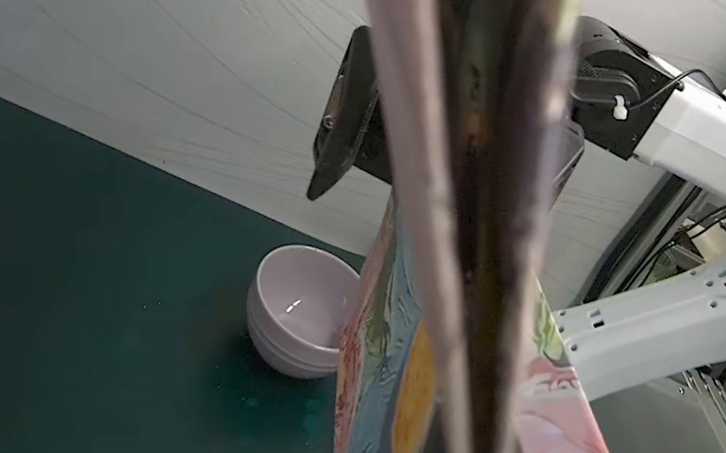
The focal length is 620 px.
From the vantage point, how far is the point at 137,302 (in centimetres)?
57.3

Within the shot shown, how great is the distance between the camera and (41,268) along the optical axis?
1.819ft

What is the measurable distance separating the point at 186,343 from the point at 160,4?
328 mm

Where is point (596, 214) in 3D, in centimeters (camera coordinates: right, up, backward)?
(30.7, 1.6, -79.3)

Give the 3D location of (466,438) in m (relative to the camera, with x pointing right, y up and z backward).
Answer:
(0.013, -0.023, -0.080)

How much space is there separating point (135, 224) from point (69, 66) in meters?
0.20

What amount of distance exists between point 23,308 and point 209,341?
13.6cm

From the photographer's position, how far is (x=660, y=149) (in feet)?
1.22

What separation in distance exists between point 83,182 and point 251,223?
0.16 meters

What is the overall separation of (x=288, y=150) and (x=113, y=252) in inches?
8.65

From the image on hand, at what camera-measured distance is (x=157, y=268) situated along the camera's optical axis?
608mm

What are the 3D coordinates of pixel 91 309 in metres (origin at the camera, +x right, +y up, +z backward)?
(-0.205, -0.052, -0.550)

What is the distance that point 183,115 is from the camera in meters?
0.73

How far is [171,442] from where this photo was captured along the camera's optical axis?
505 mm

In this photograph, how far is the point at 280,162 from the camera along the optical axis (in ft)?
2.48

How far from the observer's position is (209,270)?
2.089ft

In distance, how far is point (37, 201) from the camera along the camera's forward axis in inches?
23.59

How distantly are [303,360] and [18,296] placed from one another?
21.4cm
